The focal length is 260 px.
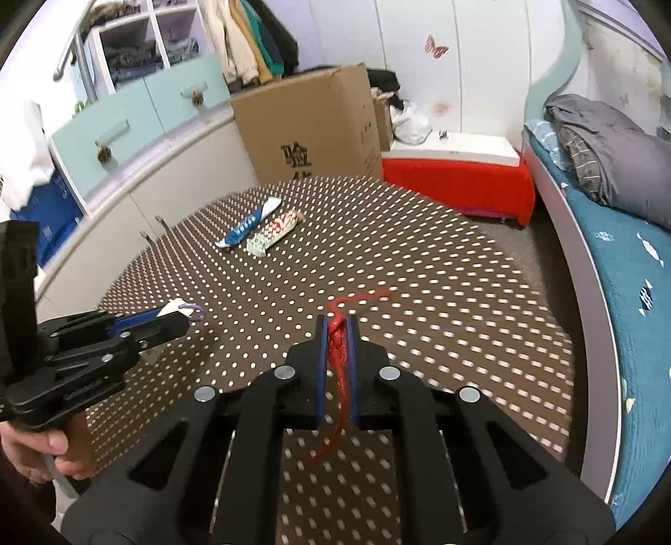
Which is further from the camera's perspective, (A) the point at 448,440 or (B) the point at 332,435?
(B) the point at 332,435

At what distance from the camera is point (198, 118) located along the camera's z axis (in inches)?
31.34

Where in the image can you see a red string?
(338,356)

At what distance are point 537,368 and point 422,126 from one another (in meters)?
1.27

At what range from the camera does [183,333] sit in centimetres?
15.2

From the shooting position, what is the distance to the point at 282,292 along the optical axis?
227 millimetres

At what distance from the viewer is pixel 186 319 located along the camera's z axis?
156 millimetres

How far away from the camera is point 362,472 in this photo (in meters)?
0.11

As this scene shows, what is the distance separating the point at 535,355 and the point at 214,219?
41.6 cm

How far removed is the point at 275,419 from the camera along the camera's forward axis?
0.06 m

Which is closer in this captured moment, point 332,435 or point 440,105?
point 332,435

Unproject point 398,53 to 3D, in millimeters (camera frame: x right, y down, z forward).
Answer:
(322, -1079, 1013)

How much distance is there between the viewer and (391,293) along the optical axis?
201 millimetres

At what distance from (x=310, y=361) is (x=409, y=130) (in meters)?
1.28

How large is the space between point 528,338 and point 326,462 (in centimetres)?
15.9

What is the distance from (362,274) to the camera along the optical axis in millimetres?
221

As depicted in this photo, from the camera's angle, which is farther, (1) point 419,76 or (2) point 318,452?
(1) point 419,76

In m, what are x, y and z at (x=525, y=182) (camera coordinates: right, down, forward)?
(0.877, -0.356, 0.935)
